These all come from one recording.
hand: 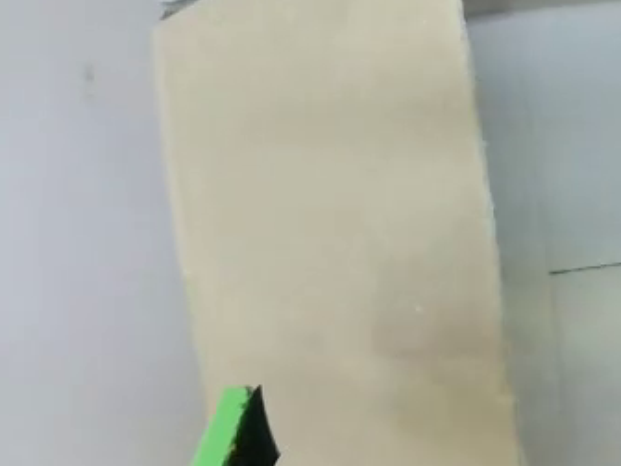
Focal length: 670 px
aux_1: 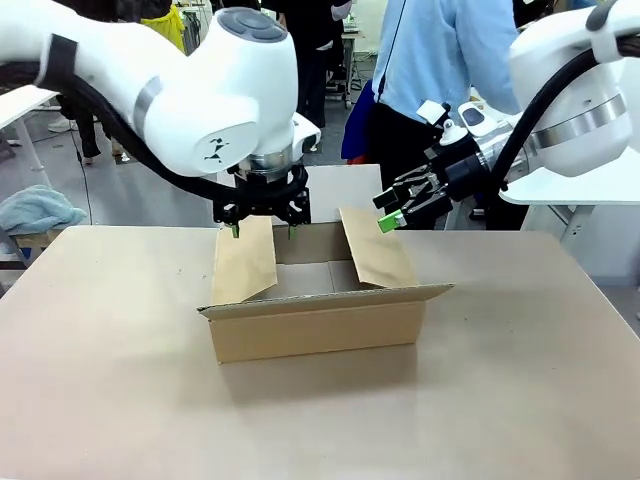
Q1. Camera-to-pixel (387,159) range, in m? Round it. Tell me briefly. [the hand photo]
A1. The camera is 0.16 m from pixel (387,159).

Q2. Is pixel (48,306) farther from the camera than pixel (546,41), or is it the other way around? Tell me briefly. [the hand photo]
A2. Pixel (48,306) is further away.

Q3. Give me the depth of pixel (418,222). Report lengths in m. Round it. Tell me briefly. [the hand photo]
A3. Roughly 0.16 m from the viewpoint.

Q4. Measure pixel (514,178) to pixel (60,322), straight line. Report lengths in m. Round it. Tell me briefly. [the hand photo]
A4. approx 0.26 m

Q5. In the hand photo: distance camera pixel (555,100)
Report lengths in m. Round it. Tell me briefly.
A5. Around 0.29 m.

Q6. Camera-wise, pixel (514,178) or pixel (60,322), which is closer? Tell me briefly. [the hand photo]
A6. That would be pixel (514,178).

